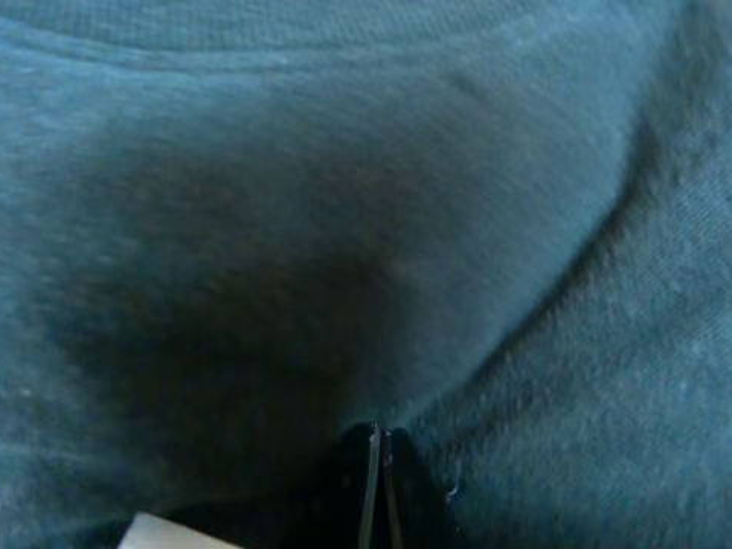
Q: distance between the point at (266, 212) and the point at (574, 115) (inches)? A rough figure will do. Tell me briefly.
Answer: Taking depth into account, the point at (266, 212) and the point at (574, 115) are 3 in apart.
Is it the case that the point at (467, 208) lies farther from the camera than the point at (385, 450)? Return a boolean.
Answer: true
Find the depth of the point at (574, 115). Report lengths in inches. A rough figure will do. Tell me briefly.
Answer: Along the camera's viewing axis, the point at (574, 115) is 4 in out.
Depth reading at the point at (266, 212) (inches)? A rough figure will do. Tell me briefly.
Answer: The distance between the lens and the point at (266, 212) is 5 in.
